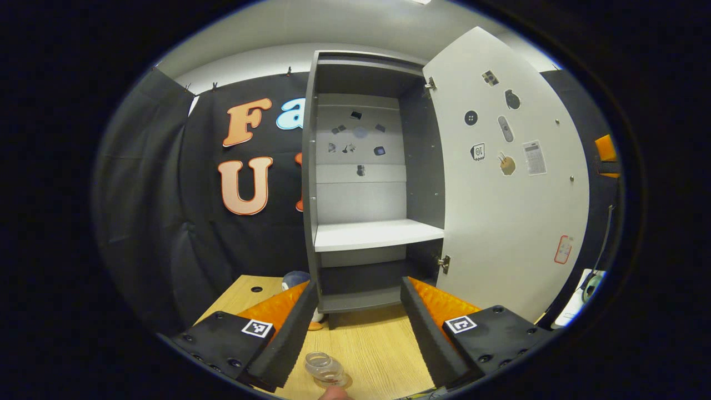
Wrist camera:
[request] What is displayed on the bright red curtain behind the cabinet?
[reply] The curtain is black; it displays large letters.
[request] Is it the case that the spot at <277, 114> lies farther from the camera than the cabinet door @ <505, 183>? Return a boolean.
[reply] true
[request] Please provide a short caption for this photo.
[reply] Robot gripper facing an open cabinet
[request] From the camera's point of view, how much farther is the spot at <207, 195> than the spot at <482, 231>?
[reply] 44.7 cm
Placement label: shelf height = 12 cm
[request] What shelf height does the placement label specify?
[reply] 12 cm
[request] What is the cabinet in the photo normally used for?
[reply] A cabinet is normally used for storing items on shelves behind a door.
